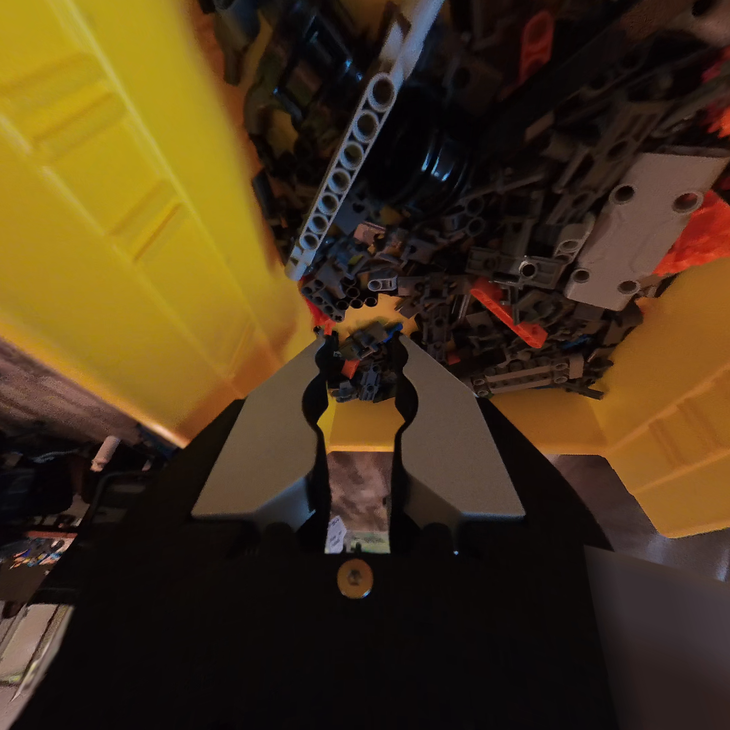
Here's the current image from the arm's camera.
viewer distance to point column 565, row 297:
137 mm
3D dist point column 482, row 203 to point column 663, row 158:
50 mm
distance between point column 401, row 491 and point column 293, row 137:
125 mm
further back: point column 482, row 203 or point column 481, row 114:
Point column 482, row 203
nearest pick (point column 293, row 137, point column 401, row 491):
Point column 401, row 491
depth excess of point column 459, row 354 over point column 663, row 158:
106 mm
